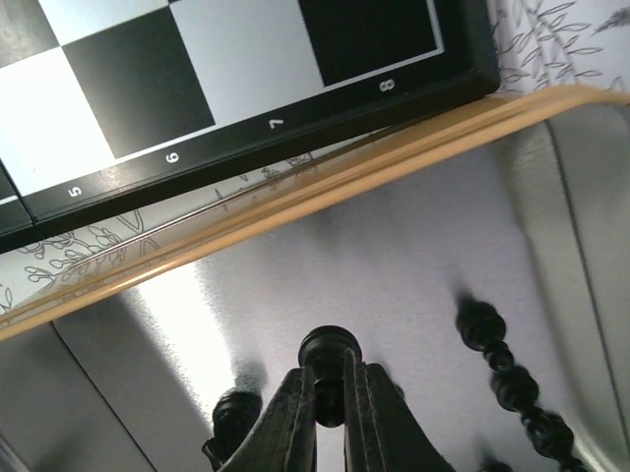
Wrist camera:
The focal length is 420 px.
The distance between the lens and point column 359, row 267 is 0.144 metres.
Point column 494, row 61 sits 0.112 metres from the camera.
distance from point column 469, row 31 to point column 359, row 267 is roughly 0.077 metres
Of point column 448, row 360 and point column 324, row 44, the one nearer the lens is point column 324, row 44.
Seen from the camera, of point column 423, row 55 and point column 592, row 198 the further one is point column 592, row 198.
